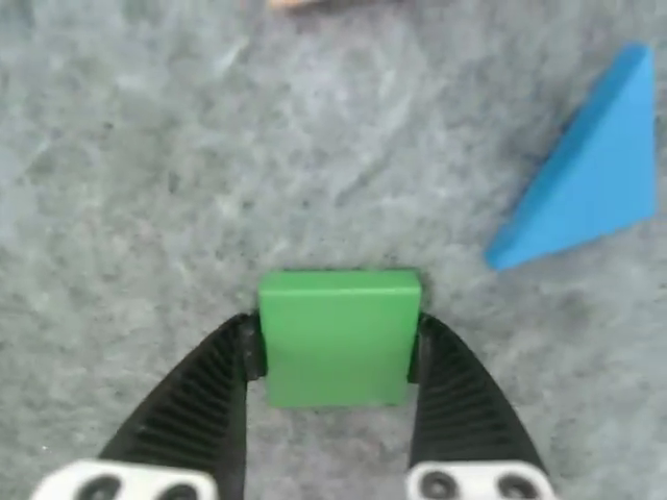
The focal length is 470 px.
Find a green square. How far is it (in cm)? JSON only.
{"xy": [336, 340], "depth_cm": 10.7}
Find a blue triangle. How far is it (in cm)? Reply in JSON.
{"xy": [588, 172], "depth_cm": 9.0}
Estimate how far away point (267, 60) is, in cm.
9.0
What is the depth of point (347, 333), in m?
0.107
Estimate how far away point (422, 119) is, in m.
0.095
